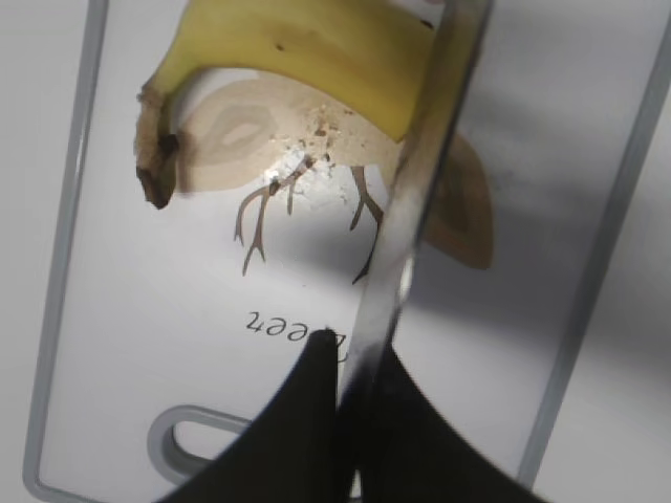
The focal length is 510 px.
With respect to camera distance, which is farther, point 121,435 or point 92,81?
point 121,435

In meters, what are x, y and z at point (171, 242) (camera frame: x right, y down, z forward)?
(-0.071, 0.003, 0.220)

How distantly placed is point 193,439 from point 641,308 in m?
0.20

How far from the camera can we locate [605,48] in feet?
0.63

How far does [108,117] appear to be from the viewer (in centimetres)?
21.3

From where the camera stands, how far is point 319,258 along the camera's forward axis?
0.21 m

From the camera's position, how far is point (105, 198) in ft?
0.72

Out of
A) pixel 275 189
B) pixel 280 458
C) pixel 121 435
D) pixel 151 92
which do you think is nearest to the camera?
pixel 280 458

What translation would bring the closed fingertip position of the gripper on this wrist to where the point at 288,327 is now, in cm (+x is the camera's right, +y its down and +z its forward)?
(-2.4, 0.7, 10.2)

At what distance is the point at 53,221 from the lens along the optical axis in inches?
8.90

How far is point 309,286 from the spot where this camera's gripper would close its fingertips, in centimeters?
10.0

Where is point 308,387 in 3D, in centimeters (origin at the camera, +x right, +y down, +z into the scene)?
(-0.5, 2.7, 9.1)

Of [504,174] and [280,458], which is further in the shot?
[504,174]

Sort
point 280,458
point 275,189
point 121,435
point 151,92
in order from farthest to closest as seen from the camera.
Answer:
point 121,435
point 275,189
point 151,92
point 280,458

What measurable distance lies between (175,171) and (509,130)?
0.442ft

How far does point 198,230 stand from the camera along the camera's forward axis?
0.22m

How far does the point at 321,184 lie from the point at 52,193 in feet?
0.38

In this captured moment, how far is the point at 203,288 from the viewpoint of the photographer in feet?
0.73

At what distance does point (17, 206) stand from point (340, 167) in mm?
144

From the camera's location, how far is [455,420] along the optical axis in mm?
224

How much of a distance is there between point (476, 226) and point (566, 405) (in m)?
0.09

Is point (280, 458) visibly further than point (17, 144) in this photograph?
No

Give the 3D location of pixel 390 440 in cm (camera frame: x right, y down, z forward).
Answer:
(0.8, 3.0, 7.6)

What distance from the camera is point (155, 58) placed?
206 millimetres

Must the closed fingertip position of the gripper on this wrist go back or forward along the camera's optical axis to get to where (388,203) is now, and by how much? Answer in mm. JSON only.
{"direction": "forward", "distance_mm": 75}

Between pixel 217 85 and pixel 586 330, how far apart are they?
0.593 feet

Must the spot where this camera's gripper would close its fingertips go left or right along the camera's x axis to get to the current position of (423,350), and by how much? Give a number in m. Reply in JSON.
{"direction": "right", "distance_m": 0.034}
